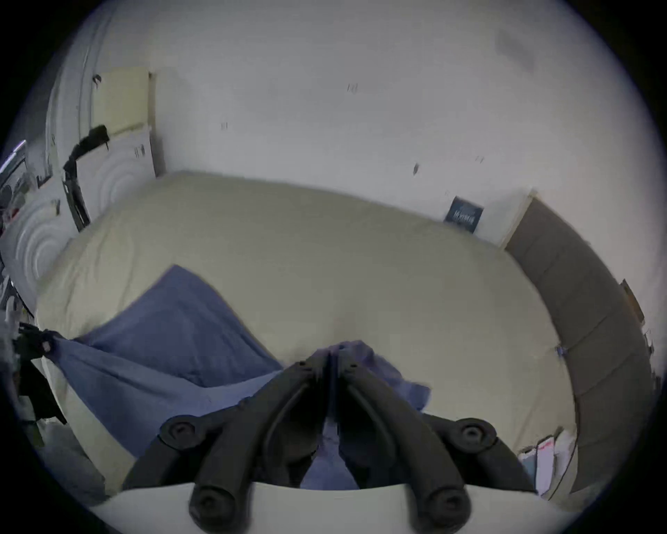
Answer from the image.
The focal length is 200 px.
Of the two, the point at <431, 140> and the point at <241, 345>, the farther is the point at <431, 140>.
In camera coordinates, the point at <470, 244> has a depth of 77.0 cm.
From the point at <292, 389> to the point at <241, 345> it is 27.7 cm.
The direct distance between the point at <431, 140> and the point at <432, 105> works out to 16.0 cm.
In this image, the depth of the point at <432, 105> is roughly 56.3 cm.
